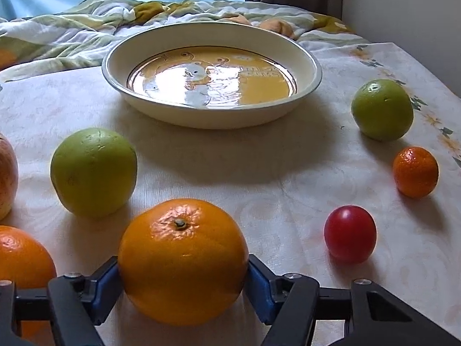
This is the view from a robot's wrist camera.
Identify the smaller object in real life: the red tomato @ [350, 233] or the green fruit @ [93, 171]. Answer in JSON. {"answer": "red tomato"}
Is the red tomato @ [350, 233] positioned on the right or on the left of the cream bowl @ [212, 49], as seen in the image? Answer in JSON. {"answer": "right"}
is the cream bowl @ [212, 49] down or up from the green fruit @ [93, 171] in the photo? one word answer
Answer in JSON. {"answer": "up"}
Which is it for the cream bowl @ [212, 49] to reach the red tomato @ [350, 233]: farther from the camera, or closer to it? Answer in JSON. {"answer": "closer"}
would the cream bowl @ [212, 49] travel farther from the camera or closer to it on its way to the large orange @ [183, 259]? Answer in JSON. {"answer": "closer"}
